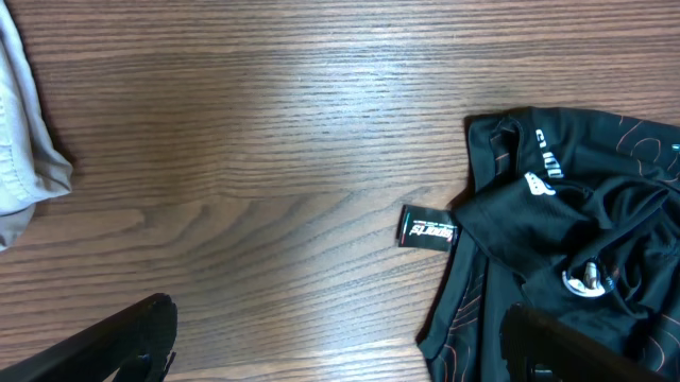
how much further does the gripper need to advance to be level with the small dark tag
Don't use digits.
fourteen centimetres
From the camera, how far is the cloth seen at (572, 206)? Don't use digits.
twenty-three centimetres
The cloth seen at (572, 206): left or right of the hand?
right
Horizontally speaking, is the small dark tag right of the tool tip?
yes
